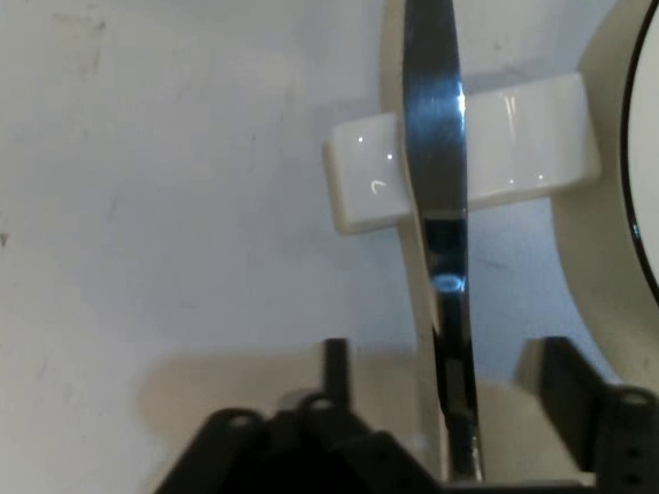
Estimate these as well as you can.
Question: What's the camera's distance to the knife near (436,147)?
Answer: It's 21 centimeters away.

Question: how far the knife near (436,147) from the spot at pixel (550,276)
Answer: Roughly 5 centimeters in a straight line.

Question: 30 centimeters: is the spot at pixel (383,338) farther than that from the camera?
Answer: No.

